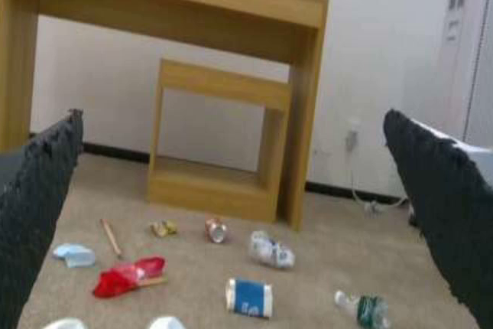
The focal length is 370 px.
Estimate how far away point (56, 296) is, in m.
0.892
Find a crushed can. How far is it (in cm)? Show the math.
Location: (247, 298)
Edge pixels: (225, 294), (272, 302)
Span in pixels = √((272 - 225)² + (302 - 294)²) = 48 px
Actual span ≈ 12.4 cm
Depth = focal length · actual span / span in pixels = 370 · 12.4 / 48 = 95.6 cm
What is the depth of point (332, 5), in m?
2.140
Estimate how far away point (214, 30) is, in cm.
181.9
